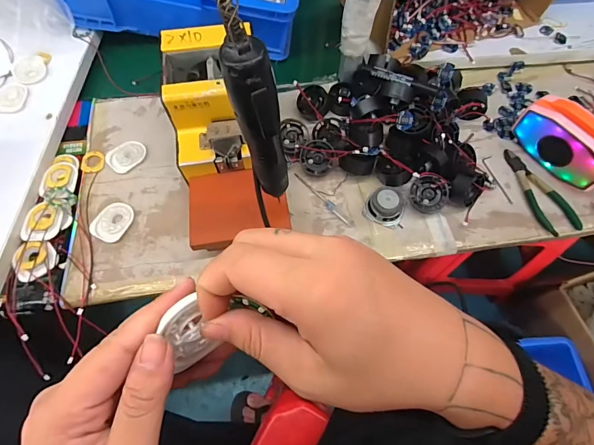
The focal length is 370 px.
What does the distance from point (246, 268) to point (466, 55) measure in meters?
0.641

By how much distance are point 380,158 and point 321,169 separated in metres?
0.091

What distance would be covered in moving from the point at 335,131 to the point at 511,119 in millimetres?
308

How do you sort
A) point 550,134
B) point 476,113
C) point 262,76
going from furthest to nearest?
point 476,113
point 550,134
point 262,76

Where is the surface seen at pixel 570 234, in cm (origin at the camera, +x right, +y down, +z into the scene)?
(39.3, 1.5, 51.6)

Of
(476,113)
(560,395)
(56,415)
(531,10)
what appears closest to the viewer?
(56,415)

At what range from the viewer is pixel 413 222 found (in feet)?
1.745

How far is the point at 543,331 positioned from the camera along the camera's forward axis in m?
0.982

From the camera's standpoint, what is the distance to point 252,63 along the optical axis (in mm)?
262

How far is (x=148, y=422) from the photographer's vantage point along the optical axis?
0.628 ft

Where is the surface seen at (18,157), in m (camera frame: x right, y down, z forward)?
(-0.401, -0.097, 0.538)

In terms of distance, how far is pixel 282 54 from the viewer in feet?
2.176

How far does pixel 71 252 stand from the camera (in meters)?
0.515

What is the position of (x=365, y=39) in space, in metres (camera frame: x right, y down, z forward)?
(0.103, -0.277, 0.524)

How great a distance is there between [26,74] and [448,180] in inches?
27.47

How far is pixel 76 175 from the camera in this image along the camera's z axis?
0.551 m

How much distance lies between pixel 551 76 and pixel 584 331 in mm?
608

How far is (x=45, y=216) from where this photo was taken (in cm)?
52.0

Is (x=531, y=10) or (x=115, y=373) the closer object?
(x=115, y=373)

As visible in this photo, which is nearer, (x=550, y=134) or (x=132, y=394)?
(x=132, y=394)

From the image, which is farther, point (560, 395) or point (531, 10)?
point (531, 10)

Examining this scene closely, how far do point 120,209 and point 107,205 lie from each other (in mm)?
24

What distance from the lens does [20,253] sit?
503 mm
